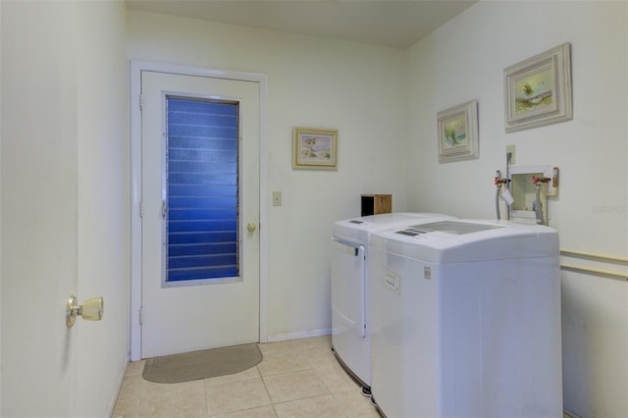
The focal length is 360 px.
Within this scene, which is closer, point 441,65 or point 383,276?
point 383,276

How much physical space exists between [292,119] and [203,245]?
1183mm

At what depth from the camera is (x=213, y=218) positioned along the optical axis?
2.63 metres

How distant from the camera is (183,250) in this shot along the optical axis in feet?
8.46

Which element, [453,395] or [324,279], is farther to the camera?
[324,279]

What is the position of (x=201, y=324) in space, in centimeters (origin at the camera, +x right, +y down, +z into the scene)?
(-82, 84, 260)

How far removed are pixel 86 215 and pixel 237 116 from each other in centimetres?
149

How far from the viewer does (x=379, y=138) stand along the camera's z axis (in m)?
3.06

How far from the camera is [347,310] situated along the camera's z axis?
223 cm

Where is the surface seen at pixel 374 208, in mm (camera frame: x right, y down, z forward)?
(473, -4, 2803)

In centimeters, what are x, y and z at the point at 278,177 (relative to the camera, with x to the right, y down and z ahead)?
(-28, -25, 278)

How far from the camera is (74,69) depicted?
92 centimetres

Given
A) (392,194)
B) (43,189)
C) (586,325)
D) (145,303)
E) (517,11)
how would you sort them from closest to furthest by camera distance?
(43,189)
(586,325)
(517,11)
(145,303)
(392,194)

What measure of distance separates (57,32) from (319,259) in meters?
2.35

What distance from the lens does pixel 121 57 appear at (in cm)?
224

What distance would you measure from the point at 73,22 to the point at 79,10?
1.52ft

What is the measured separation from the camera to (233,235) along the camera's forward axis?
2693mm

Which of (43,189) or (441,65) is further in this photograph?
(441,65)

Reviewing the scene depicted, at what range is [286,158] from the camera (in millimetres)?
2795

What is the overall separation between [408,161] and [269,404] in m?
2.18

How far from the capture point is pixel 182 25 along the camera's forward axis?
2.54 meters

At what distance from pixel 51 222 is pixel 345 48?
8.96ft

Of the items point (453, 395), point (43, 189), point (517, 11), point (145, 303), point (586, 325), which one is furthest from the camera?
point (145, 303)
